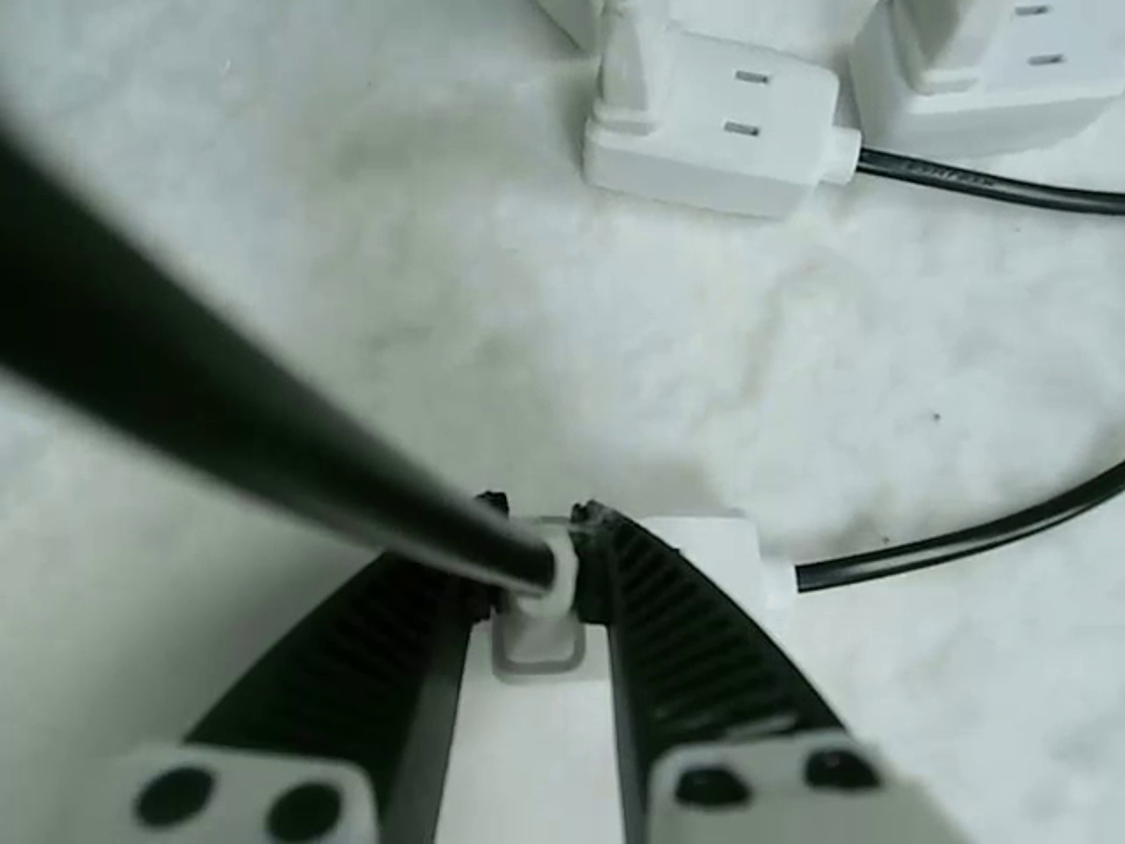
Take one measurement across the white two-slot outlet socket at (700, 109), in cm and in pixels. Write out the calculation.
Actual span ≈ 4.9 cm
Endpoints: (598, 91), (835, 135)
Span in the image = √((835 - 598)² + (135 - 91)²) = 241 px
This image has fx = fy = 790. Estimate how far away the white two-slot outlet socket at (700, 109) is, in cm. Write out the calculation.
Depth = focal length × actual span / span in the image = 790 × 4.9 / 241 = 16.1 cm
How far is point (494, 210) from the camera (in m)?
0.177
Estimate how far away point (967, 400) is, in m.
0.166
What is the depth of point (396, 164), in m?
0.180
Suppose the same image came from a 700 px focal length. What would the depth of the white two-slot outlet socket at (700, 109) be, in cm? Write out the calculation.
Depth = focal length × actual span / span in the image = 700 × 4.9 / 241 = 14.2 cm
